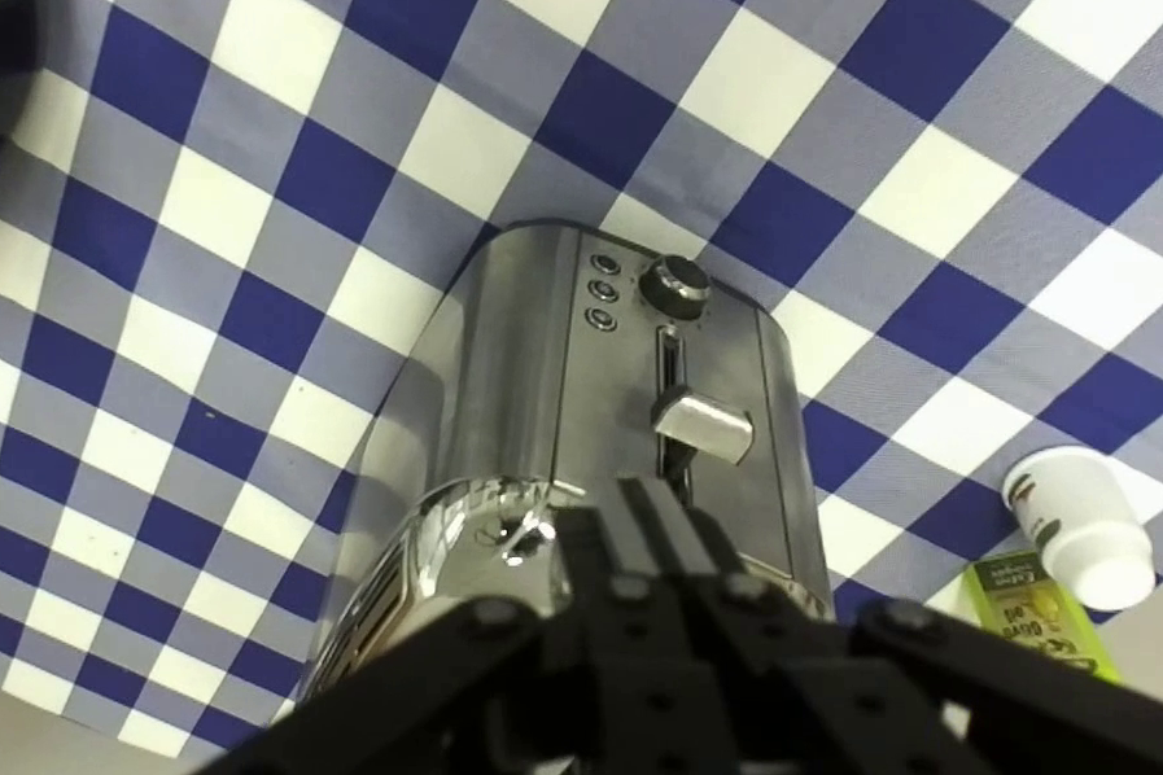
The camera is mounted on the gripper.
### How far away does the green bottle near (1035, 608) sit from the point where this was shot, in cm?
45.2 cm

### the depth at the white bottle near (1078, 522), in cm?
41.1 cm

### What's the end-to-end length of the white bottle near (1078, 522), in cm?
7.7 cm

